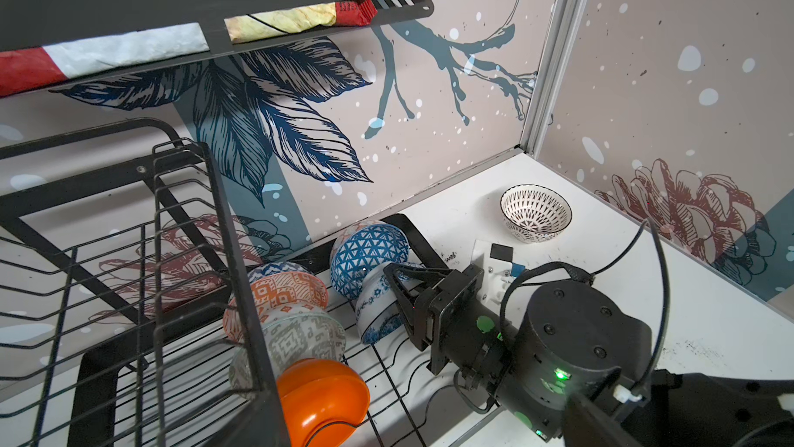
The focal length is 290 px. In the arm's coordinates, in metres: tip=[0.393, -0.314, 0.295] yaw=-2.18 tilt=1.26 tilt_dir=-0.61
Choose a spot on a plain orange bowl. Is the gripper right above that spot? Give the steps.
Plain orange bowl: at (324, 392)
Spot straight below the gripper: below the image
Offset right in the image ≈ -0.090 m
Offset up in the image ≈ 0.077 m
Image right, in the arm's axes = (cos(yaw), sin(yaw)) = (cos(-2.18), sin(-2.18)) = (-0.572, -0.820)
Image up, in the arm's axes = (-sin(yaw), cos(yaw)) = (0.820, -0.572)
Move = offset right × image right + offset up × image up = -0.090 × (-0.572, -0.820) + 0.077 × (0.820, -0.572) = (0.115, 0.030) m
Goal = tip + move = (0.393, -0.314) + (0.115, 0.030) = (0.508, -0.284) m
Distance to move = √(0.115² + 0.030²) = 0.119 m
Lined up (within 0.02 m)? 0.119 ≥ 0.02, so no
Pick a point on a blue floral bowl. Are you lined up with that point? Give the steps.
Blue floral bowl: at (376, 245)
Spot straight below the gripper: below the image
Offset right in the image ≈ -0.048 m
Offset up in the image ≈ 0.230 m
Image right, in the arm's axes = (cos(yaw), sin(yaw)) = (cos(-2.18), sin(-2.18)) = (-0.572, -0.820)
Image up, in the arm's axes = (-sin(yaw), cos(yaw)) = (0.820, -0.572)
Move = offset right × image right + offset up × image up = -0.048 × (-0.572, -0.820) + 0.230 × (0.820, -0.572) = (0.216, -0.092) m
Goal = tip + move = (0.393, -0.314) + (0.216, -0.092) = (0.609, -0.406) m
Distance to move = √(0.216² + (-0.092)²) = 0.235 m
Lined up (within 0.02 m)? 0.235 ≥ 0.02, so no
